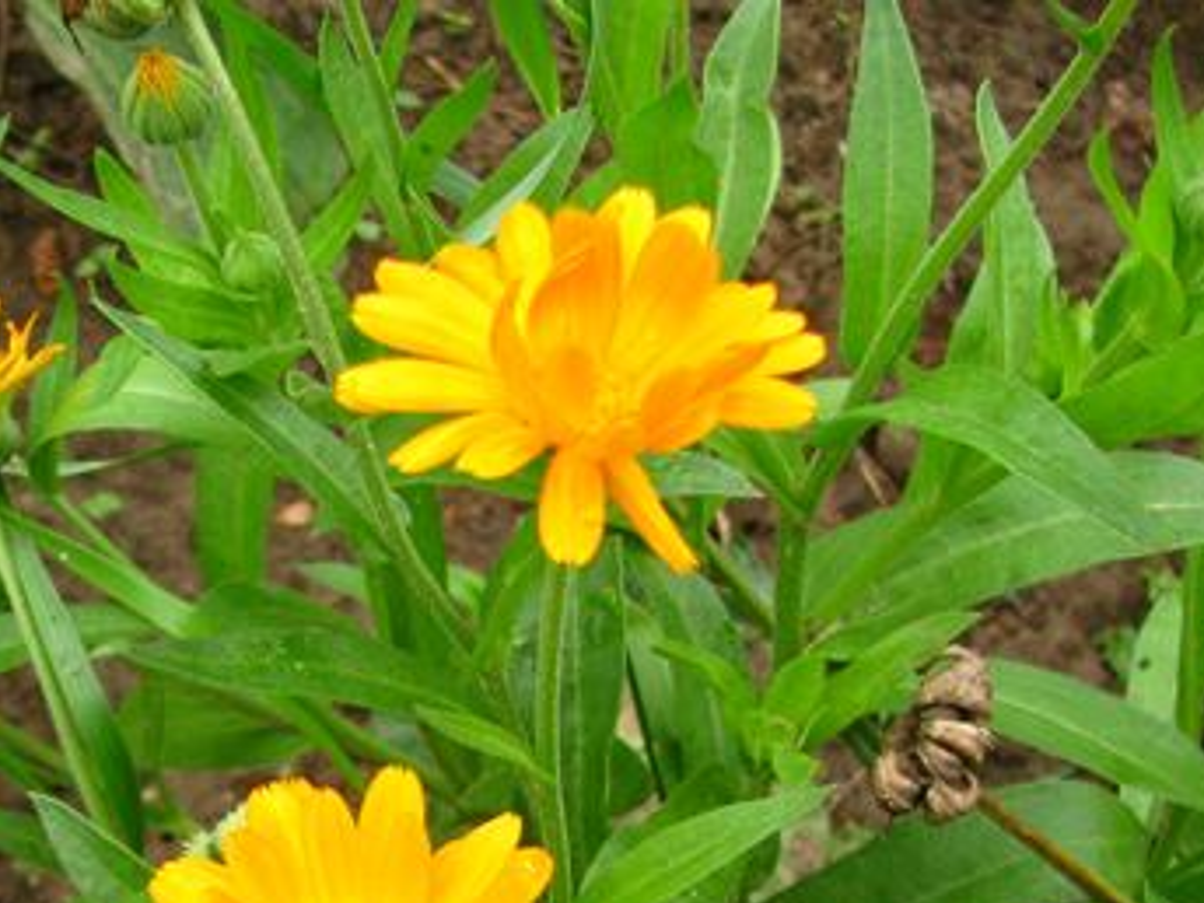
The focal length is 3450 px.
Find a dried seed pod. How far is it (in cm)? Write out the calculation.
Position in the image: (939, 743)
Opposite edges: (904, 813), (978, 656)
Size in pixels = √((978 − 904)² + (813 − 656)²) = 174 px
Physical size ≈ 2.3 cm
Depth = focal length × physical size / size in pixels = 3450 × 2.3 / 174 = 45.6 cm
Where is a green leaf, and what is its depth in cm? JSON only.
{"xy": [1107, 740], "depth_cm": 52.4}
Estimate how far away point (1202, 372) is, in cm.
46.6
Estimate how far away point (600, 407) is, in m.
0.385
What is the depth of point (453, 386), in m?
0.397
